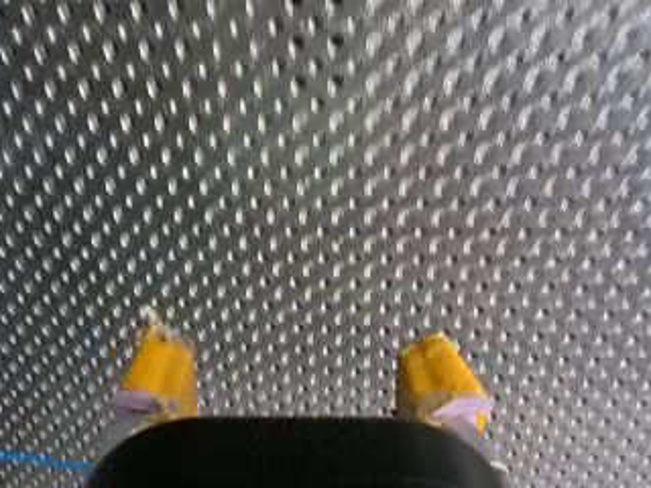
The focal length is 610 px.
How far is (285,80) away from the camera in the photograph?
0.330 metres

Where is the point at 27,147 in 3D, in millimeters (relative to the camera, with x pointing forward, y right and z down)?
(363, -180, -58)

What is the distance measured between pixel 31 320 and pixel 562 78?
38.7cm

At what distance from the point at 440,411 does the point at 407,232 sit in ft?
0.871

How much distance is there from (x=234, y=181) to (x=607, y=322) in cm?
25.4

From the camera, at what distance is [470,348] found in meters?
0.427

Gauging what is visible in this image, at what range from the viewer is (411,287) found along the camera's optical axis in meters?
0.402

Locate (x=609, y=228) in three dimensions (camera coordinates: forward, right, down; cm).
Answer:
(36.8, 16.4, -0.9)

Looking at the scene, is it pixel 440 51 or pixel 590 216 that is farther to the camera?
pixel 590 216

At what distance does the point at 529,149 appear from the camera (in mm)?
343

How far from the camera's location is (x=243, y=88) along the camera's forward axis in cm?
33.4

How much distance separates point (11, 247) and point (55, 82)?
0.130 m

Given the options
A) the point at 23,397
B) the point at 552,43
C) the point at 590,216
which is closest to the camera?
the point at 552,43

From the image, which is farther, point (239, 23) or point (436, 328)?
point (436, 328)

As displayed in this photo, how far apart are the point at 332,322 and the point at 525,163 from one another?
16.3cm

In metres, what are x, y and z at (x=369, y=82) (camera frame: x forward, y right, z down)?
(0.328, 0.023, -0.085)

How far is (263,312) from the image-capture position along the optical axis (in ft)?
1.387

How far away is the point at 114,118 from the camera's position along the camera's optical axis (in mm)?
349

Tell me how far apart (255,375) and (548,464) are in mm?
241

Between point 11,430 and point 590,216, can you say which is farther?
point 11,430

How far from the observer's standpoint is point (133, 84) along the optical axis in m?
0.336

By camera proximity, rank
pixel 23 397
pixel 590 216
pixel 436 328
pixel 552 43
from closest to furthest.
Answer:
pixel 552 43
pixel 590 216
pixel 436 328
pixel 23 397

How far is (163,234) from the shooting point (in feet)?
1.285
